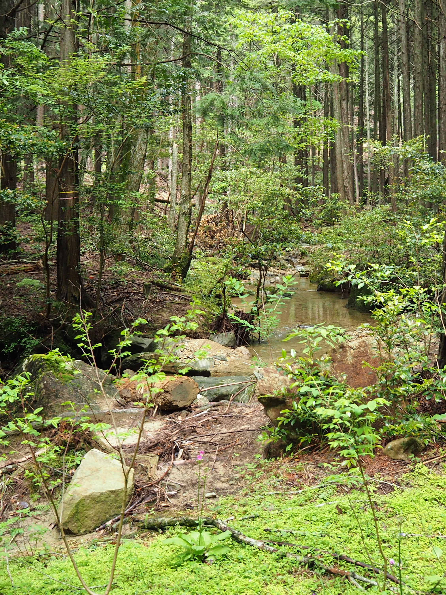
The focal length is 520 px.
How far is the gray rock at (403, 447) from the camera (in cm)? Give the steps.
Endpoints: (383, 453), (423, 445)
Real size ≈ 35.0 cm
Size in the image = √((423 - 383)² + (453 - 445)²) = 41 px
Distance from the camera = focal length · real size / size in the image = 520 · 35.0 / 41 = 443.9 cm
